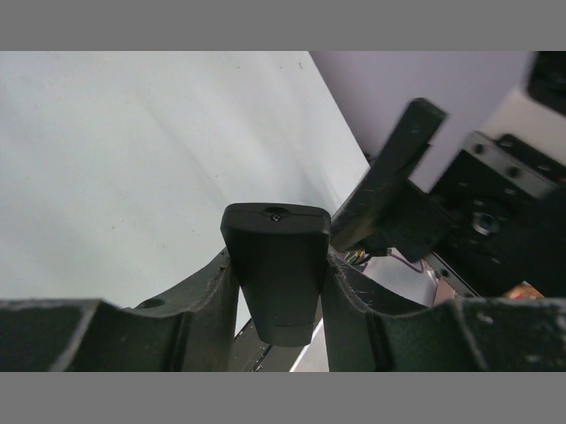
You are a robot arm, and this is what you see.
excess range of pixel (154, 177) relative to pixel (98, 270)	6.3 cm
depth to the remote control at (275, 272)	11.0 cm
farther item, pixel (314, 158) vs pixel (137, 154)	pixel (314, 158)
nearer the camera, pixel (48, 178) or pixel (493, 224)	pixel (493, 224)
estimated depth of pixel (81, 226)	34.2 cm
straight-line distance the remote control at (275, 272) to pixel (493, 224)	13.3 cm
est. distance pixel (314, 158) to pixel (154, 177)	34.9 cm
